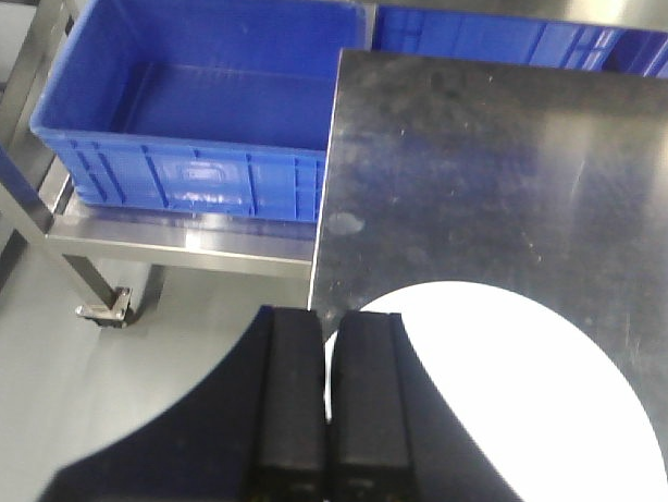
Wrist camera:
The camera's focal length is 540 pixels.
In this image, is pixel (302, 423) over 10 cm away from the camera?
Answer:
No.
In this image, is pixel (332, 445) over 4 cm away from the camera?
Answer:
Yes.
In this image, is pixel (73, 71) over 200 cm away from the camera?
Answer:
No.
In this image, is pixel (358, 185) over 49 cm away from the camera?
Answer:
No.
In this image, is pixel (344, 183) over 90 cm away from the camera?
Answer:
No.
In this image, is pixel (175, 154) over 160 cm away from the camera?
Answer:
No.
